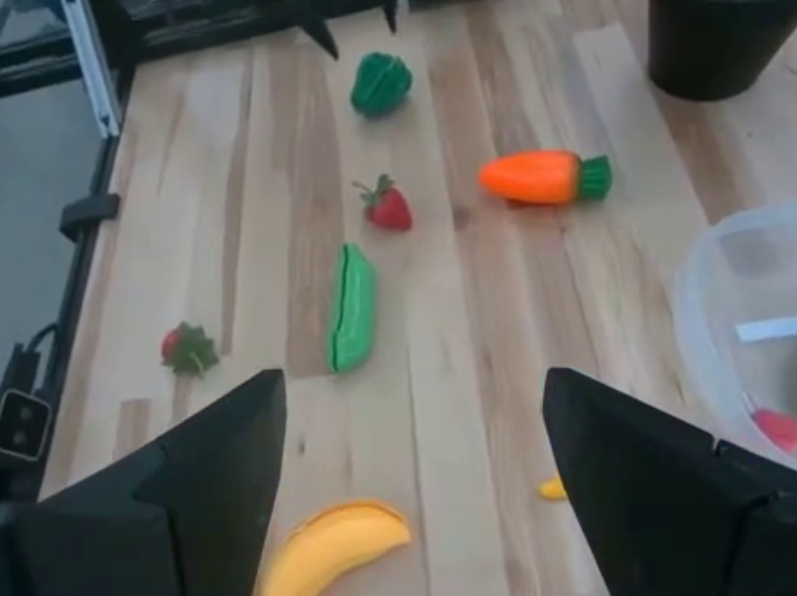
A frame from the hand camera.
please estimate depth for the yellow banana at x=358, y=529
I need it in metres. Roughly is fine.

0.32 metres

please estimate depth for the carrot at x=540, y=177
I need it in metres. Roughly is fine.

0.40 metres

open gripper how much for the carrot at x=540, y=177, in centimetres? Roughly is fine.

4 centimetres

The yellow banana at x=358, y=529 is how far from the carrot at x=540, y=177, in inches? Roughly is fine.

11 inches

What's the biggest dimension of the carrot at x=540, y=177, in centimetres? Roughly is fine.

9 centimetres

